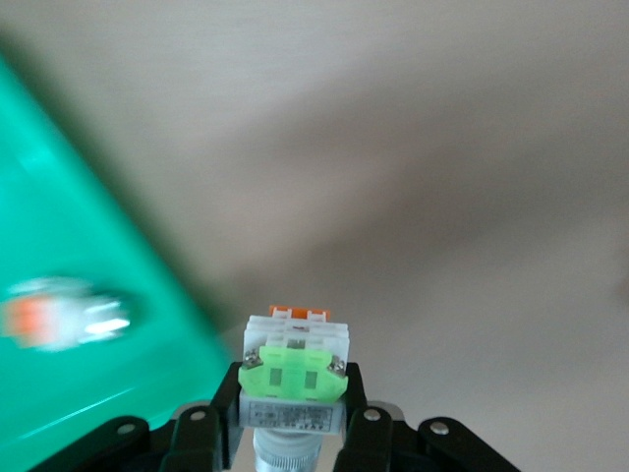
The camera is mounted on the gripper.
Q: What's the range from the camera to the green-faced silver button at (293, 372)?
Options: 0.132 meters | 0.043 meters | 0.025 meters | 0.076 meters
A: 0.132 meters
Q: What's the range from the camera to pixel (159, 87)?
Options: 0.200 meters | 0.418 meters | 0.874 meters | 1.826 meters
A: 0.200 meters
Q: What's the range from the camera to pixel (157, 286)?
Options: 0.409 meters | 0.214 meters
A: 0.214 meters
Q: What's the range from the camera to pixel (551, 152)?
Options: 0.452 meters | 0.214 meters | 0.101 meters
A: 0.214 meters
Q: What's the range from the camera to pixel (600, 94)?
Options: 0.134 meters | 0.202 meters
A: 0.202 meters
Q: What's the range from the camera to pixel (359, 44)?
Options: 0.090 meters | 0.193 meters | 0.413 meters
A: 0.193 meters
